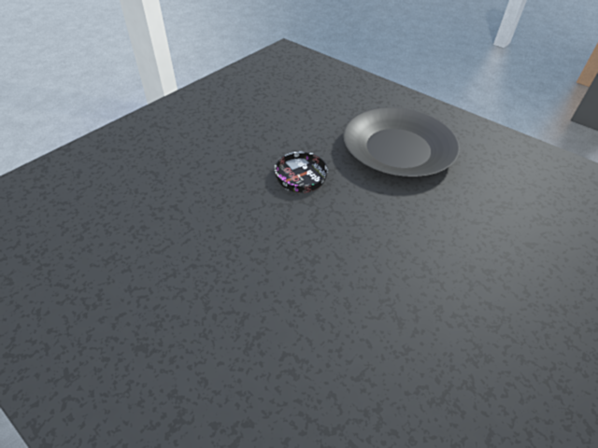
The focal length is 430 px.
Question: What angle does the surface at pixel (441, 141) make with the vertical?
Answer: 64°

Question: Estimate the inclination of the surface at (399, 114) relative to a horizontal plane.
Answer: 25°

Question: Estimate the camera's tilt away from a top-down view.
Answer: 43°

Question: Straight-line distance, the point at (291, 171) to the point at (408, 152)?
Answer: 18 cm

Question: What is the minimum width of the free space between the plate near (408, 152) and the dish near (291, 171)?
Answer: 4 cm

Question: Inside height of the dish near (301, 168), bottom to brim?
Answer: 1 cm

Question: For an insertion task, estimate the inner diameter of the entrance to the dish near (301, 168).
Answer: 7 cm

